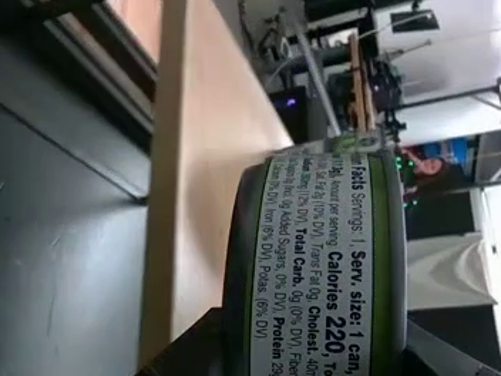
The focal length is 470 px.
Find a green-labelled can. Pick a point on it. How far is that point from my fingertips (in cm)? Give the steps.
Where the fingertips would meet: pixel (308, 332), depth ≈ 10.9 cm
Green-labelled can: pixel (313, 284), depth ≈ 8.7 cm
Forward = object depth − fingertip depth = 8.7 − 10.9 = -2.2 cm
Right of the fingertips ≈ -0.1 cm
Down from the fingertips ≈ -1.3 cm
Distance = √(forward² + right² + down²) = √((-2.2)² + (-0.1)² + (-1.3)²) = 2.6 cm
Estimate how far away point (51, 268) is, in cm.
29.9
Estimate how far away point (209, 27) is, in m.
0.208
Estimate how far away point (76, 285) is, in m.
0.319
